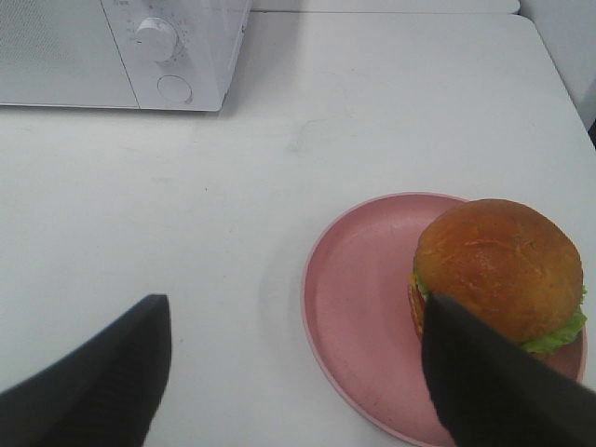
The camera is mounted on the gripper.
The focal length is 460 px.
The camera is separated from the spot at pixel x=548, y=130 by 50.8 cm.
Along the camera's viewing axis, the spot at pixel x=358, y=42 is 62.8 cm out.
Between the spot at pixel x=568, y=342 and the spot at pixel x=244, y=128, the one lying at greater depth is the spot at pixel x=244, y=128.
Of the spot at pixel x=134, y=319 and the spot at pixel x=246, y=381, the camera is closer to the spot at pixel x=134, y=319.
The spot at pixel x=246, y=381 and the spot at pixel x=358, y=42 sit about 46.6 cm from each other.
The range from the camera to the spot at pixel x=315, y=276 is 38.1 cm.
